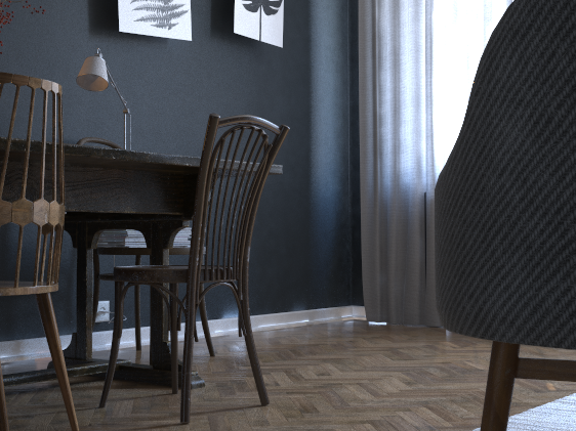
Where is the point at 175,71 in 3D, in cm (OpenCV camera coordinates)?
(-54, -70, 438)

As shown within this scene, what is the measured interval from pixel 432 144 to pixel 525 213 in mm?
3995

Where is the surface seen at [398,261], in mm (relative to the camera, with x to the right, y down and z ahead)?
(622, 260, 5175)

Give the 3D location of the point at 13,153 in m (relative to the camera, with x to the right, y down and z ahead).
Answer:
(-0.68, -0.15, 2.21)

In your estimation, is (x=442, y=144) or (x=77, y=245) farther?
(x=442, y=144)

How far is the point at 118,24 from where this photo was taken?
409 centimetres

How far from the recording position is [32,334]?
3685mm

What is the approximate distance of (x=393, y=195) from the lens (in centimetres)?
516

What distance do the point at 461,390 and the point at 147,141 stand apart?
78.4 inches

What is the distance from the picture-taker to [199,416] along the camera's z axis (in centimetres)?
247

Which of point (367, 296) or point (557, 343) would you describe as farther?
point (367, 296)

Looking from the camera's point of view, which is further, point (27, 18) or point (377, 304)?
point (377, 304)

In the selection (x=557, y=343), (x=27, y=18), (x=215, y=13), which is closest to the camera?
(x=557, y=343)

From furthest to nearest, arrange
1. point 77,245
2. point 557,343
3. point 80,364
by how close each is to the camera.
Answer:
point 77,245
point 80,364
point 557,343

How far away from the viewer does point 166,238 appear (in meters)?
3.02

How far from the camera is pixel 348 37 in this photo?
220 inches

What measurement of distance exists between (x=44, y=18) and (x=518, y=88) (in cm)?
306

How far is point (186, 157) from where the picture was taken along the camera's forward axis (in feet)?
8.61

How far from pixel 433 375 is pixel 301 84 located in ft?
7.86

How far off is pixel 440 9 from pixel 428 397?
113 inches

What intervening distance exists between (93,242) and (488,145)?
92.0 inches

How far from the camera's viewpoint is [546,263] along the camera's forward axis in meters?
1.06

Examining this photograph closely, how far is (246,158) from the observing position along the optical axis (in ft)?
15.7
